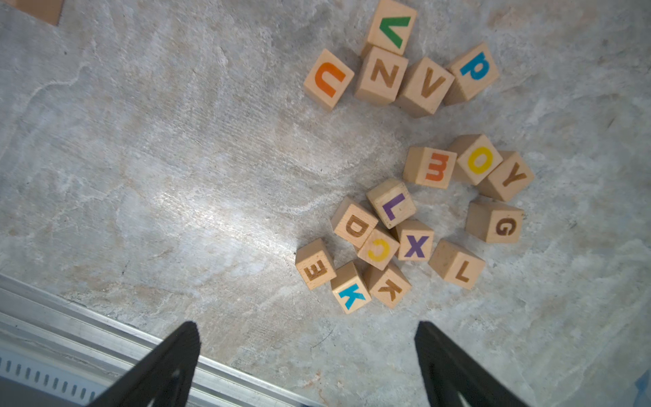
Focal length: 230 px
Which way is the block at pixel (x=329, y=78), left or right of the gripper jaws?
right
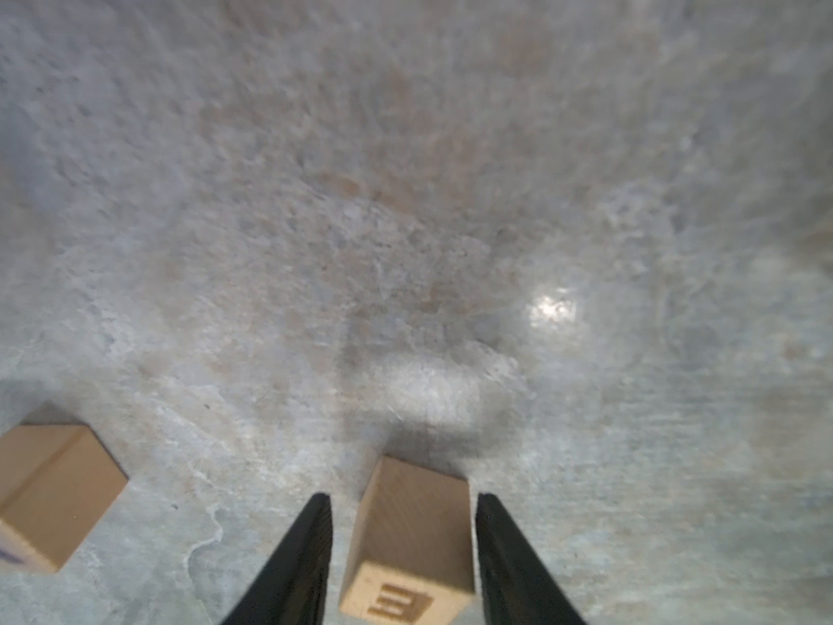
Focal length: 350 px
Which way is the block at pixel (x=17, y=509), left or right of the gripper jaws?
left
